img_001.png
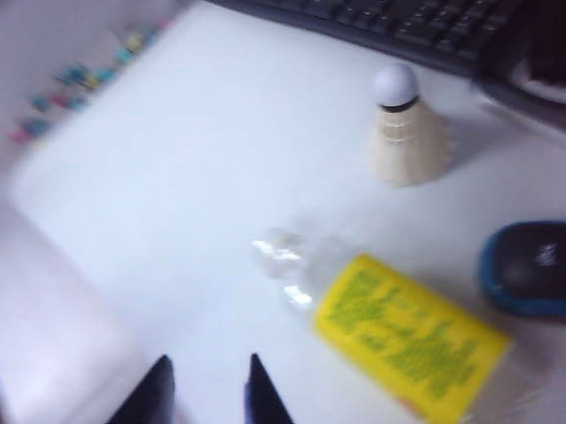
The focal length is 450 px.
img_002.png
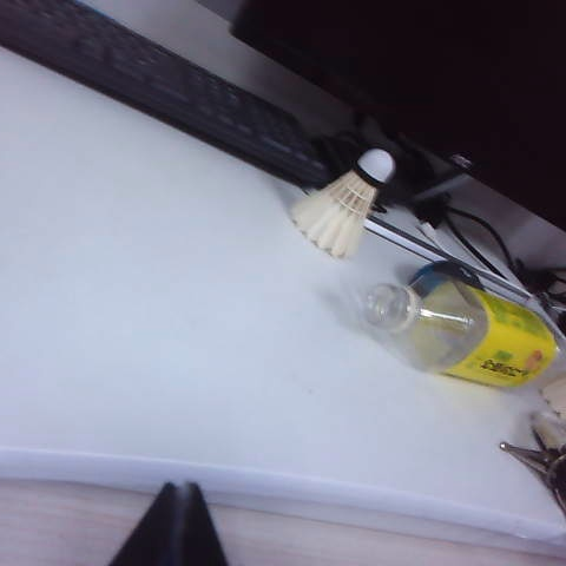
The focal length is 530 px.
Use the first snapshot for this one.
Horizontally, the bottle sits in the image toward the right.
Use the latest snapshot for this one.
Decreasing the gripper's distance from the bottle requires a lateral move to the right.
